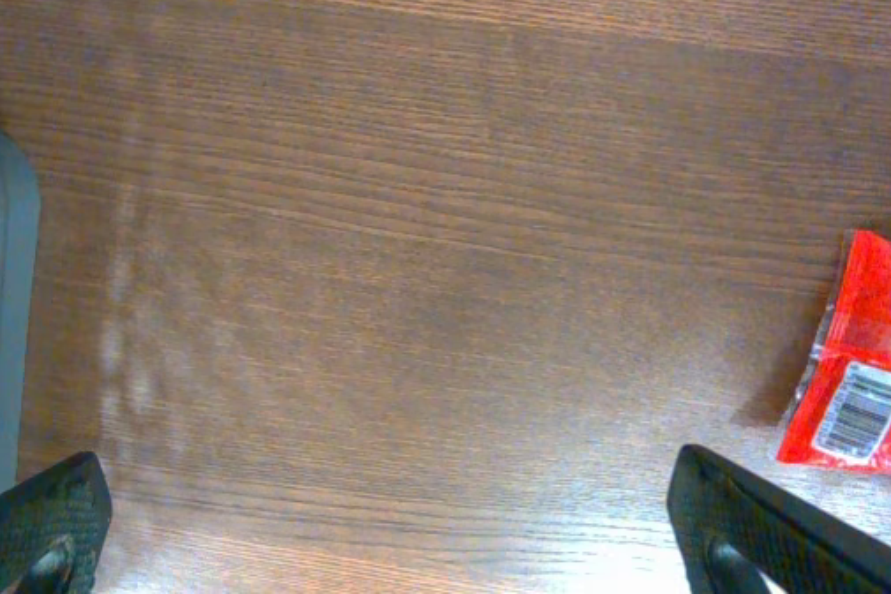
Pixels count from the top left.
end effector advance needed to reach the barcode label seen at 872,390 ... 13.9cm
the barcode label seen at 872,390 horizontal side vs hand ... right
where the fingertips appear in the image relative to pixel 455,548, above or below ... above
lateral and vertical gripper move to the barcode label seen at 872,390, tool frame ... 21.9cm right / 8.8cm down
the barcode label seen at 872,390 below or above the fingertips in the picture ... above
